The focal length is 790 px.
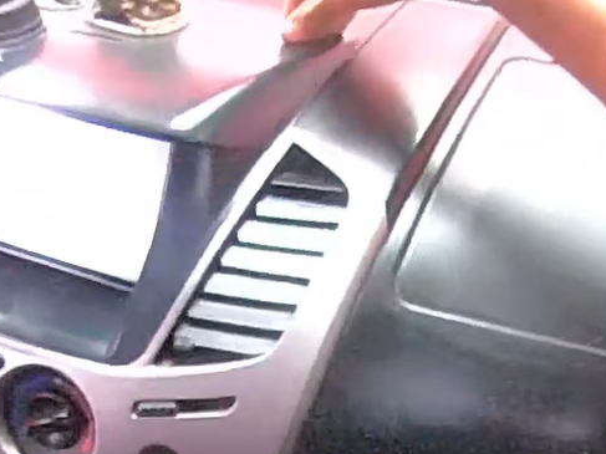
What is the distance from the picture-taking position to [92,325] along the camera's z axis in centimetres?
42.9

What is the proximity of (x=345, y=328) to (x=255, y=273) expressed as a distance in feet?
0.184

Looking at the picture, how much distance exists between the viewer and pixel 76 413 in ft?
1.405

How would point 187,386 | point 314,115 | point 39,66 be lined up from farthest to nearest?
point 39,66
point 314,115
point 187,386

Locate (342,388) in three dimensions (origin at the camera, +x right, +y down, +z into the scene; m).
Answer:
(0.021, 0.086, 0.425)

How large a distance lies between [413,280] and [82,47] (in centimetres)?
30.8

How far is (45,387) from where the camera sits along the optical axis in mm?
432

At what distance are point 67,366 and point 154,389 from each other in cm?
5.3

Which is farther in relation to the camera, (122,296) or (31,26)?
(31,26)

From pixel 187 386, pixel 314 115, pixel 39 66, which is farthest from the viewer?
pixel 39 66

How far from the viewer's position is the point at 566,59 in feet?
1.267

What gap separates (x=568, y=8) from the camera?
0.374m

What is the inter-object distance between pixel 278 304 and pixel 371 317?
1.94 inches

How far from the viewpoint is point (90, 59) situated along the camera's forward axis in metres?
0.581

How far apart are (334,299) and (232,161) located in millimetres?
94

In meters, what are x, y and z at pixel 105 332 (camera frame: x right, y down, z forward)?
(-0.109, 0.058, 0.426)

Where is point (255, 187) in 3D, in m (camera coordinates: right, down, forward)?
(-0.027, -0.022, 0.440)

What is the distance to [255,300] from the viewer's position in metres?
0.419

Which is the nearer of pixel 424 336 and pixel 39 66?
pixel 424 336

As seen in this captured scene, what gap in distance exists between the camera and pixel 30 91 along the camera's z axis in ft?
1.825

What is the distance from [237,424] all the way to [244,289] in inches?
2.82

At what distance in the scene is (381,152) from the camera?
46.6cm

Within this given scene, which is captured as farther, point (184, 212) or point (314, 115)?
point (314, 115)
